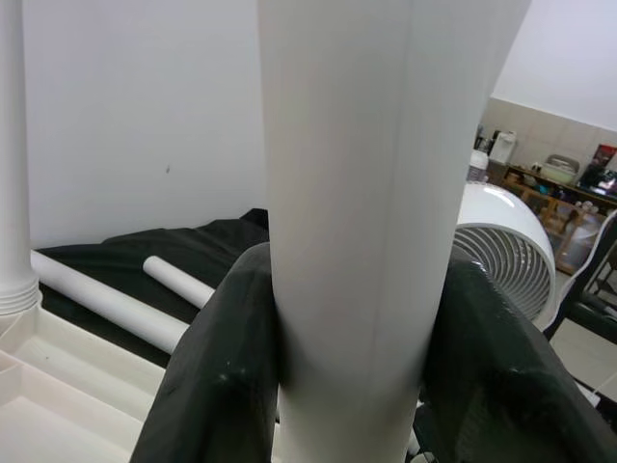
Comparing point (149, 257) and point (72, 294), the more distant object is point (149, 257).
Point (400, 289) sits 6.0 cm from the camera.
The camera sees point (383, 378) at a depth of 6.7 cm.
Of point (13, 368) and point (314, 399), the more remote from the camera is point (13, 368).
